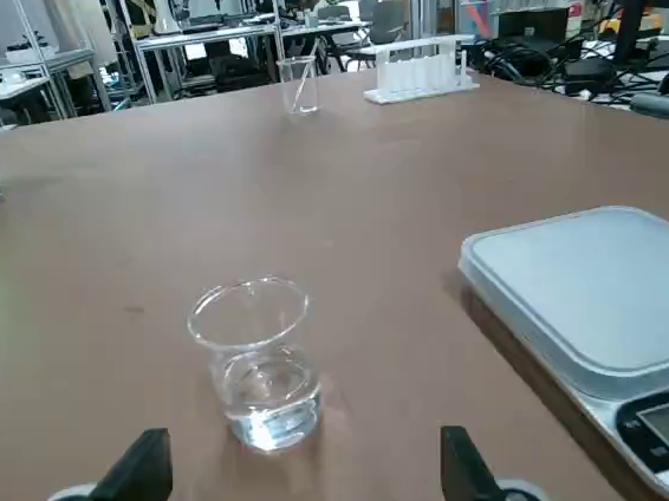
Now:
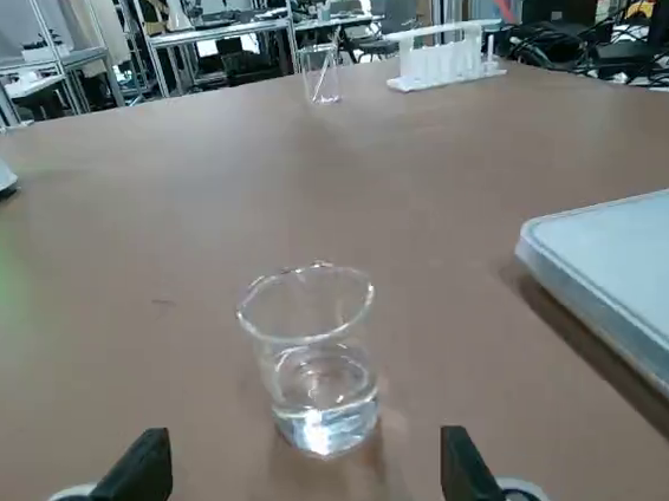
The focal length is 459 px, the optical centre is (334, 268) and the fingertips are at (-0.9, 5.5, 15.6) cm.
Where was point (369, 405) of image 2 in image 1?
[310, 405]
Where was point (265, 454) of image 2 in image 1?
[216, 453]
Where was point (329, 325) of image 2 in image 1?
[272, 333]
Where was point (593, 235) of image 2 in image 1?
[528, 252]
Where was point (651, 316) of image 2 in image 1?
[563, 329]
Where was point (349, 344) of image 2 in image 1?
[292, 349]
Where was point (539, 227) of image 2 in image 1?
[480, 242]
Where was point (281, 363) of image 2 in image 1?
[230, 369]
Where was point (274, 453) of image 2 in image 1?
[225, 451]
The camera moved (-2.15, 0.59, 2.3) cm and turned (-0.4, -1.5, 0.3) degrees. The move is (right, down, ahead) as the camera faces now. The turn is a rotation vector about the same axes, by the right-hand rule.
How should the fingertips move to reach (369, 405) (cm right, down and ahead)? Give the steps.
In image 1: (310, 405)
Lens distortion: small
Without the rotation = (310, 405) rotated by (0.4, 1.5, -0.3) degrees = (323, 401)
Shift in x = 323 − 369 = -46 px
Pixels from centre = 323 − 334 = -11 px
Depth = (focal length × move right − pixels from centre × move ahead) / shift = (459 × (-2.15) − (-11) × 2.3) / (-46) = (-986.85 − (-25.3)) / (-46) = -961.55 / (-46) = 20.9 cm
Right of the camera = (x − centre x) × depth / focal length = (369 − 334) × 20.9 / 459 = 1.6 cm
Down from the camera = (y − centre y) × depth / focal length = (405 − 268) × 20.9 / 459 = 6.2 cm
Offset = (right, down, depth) − fingertips = (1.6, 6.2, 20.9) − (-0.9, 5.5, 15.6) = (2.5, 0.7, 5.3) cm
Would closing now pinch that exact spot? no
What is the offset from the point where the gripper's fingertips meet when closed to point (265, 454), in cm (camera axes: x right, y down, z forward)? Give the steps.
In image 1: (216, 453)
Lens distortion: small
Without the rotation = (216, 453) rotated by (0.4, 1.5, -0.3) degrees = (230, 449)
Shift in x = 230 − 265 = -35 px
Pixels from centre = 230 − 334 = -104 px
Depth = (focal length × move right − pixels from centre × move ahead) / shift = (459 × (-2.15) − (-104) × 2.3) / (-35) = (-986.85 − (-239.2)) / (-35) = -747.65 / (-35) = 21.4 cm
Right of the camera = (x − centre x) × depth / focal length = (265 − 334) × 21.4 / 459 = -3.2 cm
Down from the camera = (y − centre y) × depth / focal length = (454 − 268) × 21.4 / 459 = 8.7 cm
Offset = (right, down, depth) − fingertips = (-3.2, 8.7, 21.4) − (-0.9, 5.5, 15.6) = (-2.3, 3.2, 5.8) cm
Would closing now pinch that exact spot? no
